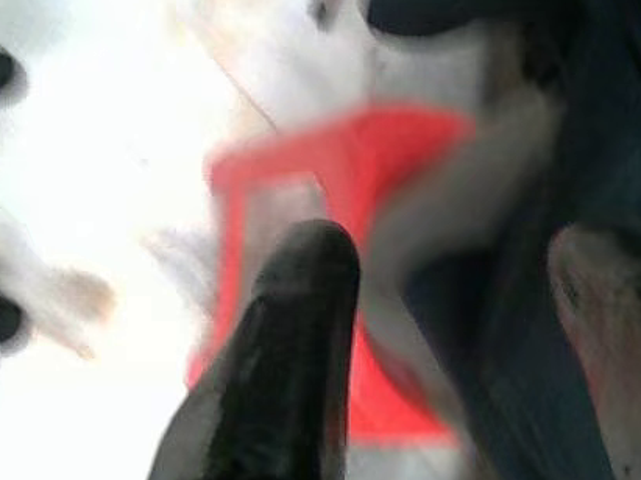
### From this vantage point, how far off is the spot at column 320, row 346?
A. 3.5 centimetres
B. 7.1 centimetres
B

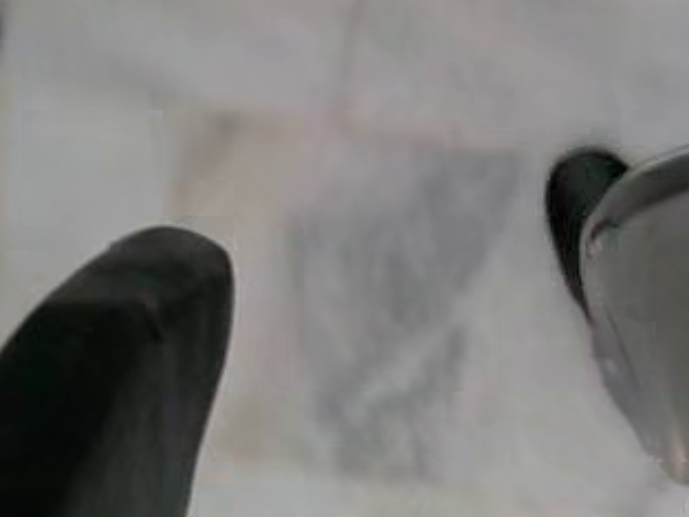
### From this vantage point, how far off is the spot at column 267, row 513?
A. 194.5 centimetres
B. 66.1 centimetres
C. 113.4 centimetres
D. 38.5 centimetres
B

